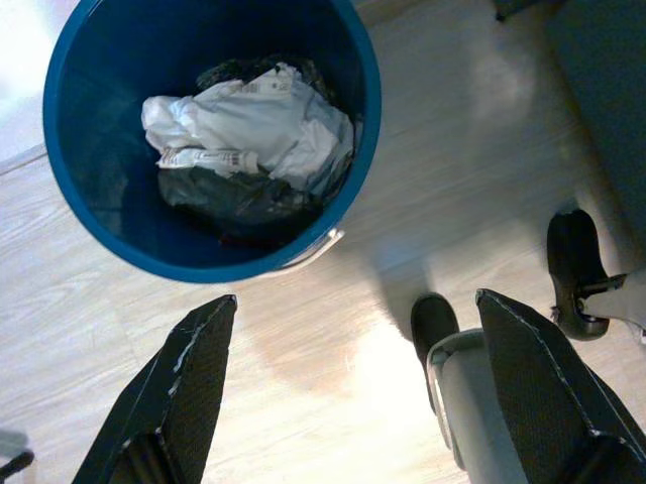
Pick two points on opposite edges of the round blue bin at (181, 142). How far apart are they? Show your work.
True size ≈ 30.8 cm
Edge pixels: (44, 142), (378, 142)
Apparent size = 378 − 44 = 334 px
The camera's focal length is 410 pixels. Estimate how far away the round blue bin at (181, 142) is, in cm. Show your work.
Depth = focal length × true size / apparent size = 410 × 30.8 / 334 = 37.8 cm
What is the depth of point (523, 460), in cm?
8.7
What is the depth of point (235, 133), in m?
0.485
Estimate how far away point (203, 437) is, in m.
0.083
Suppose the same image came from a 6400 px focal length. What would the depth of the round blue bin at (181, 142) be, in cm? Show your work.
Depth = focal length × true size / apparent size = 6400 × 30.8 / 334 = 590.2 cm
